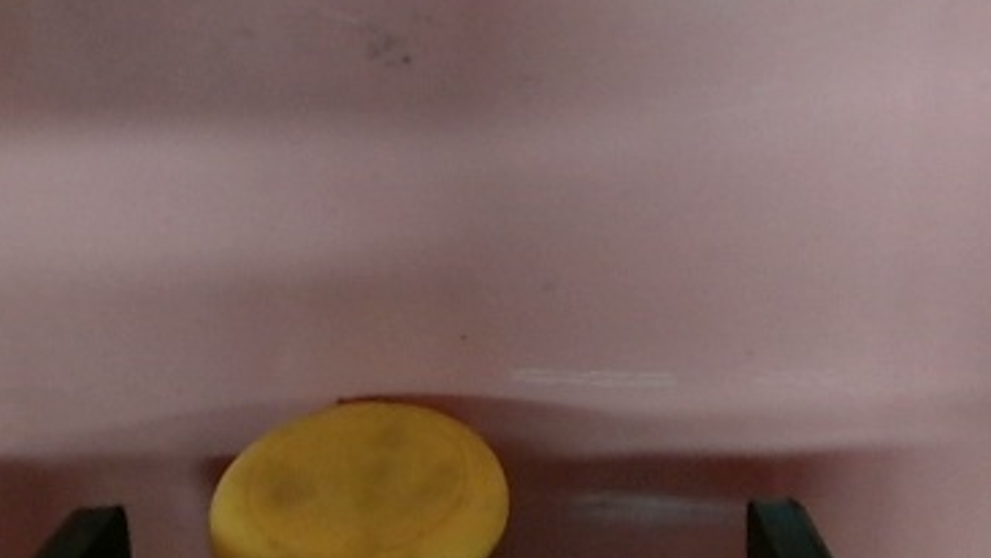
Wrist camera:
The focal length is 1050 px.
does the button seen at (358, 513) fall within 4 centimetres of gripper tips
yes
